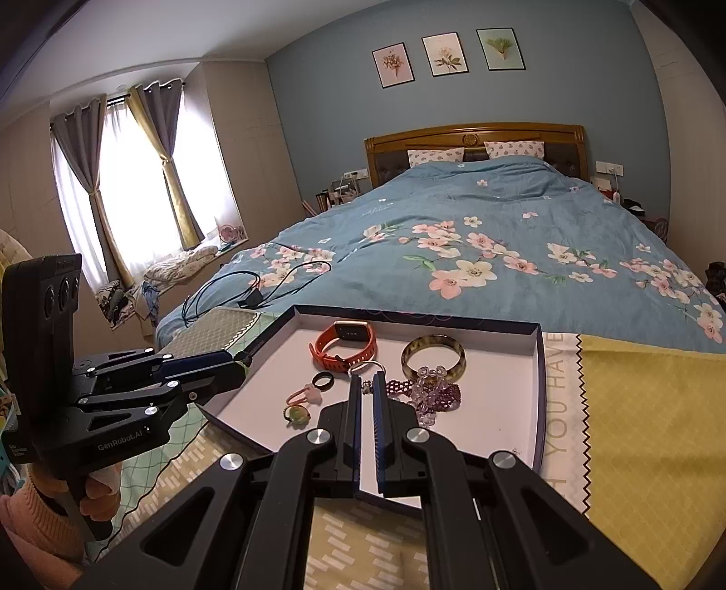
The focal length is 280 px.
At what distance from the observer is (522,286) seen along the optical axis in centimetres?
46.1

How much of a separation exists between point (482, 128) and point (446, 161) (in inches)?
16.51

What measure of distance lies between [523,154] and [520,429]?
1927 millimetres

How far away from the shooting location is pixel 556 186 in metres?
1.199

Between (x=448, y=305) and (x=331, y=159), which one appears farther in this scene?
(x=331, y=159)

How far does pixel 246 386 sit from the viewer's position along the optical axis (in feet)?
0.947

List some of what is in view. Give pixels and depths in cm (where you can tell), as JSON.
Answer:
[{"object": "black ring", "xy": [324, 381]}, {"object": "orange smartwatch", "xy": [344, 345], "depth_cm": 31.7}, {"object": "shallow dark-rimmed tray", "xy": [499, 408], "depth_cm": 20.0}, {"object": "thin silver ring", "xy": [365, 366]}, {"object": "green ring", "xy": [296, 414]}, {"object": "tortoiseshell bangle", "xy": [433, 356]}]

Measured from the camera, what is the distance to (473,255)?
586 mm

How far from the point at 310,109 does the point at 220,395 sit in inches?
113.22

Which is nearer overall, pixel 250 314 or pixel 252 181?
pixel 250 314

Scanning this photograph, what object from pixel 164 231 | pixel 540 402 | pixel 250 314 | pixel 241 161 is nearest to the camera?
pixel 540 402

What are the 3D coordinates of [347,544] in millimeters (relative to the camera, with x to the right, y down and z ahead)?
(-11, 150, 136)

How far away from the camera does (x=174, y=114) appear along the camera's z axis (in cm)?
161.1

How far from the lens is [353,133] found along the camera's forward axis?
2.170 m

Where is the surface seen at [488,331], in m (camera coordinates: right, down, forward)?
(0.121, 0.017, 0.255)

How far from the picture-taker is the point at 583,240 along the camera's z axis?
632mm

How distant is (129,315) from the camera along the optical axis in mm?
1475

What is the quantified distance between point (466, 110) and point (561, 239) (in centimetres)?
165.6
